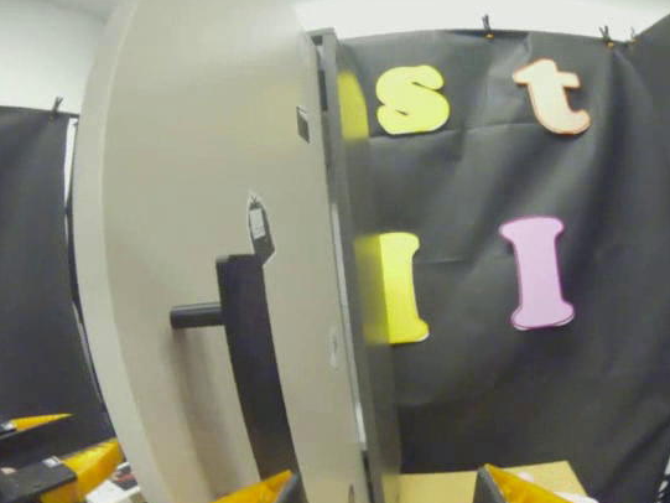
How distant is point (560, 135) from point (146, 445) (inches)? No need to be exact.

37 in

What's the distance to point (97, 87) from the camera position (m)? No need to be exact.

0.12 m

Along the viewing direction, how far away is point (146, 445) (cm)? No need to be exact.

11 cm

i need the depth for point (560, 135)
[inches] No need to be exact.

30 in

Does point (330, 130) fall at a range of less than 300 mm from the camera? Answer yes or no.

no

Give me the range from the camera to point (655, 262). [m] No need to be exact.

0.67 m

